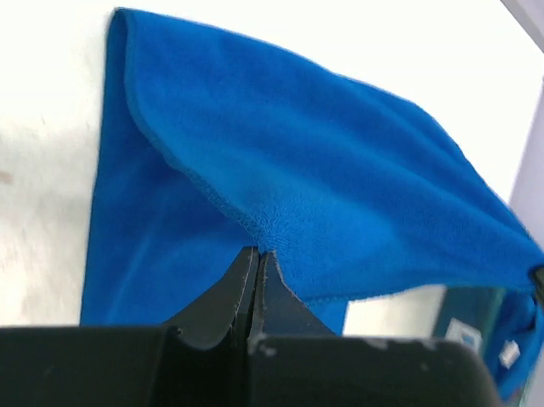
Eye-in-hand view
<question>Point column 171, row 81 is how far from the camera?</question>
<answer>10.7 inches.</answer>
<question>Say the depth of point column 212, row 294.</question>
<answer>3.8 inches.</answer>
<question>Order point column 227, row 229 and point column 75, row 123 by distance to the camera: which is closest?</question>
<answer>Point column 75, row 123.</answer>
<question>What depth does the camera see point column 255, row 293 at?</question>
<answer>3.9 inches.</answer>
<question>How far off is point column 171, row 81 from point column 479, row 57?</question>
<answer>17.9 inches.</answer>
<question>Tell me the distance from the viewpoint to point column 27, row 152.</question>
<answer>9.5 inches.</answer>
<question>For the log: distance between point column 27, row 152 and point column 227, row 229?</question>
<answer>6.2 inches.</answer>
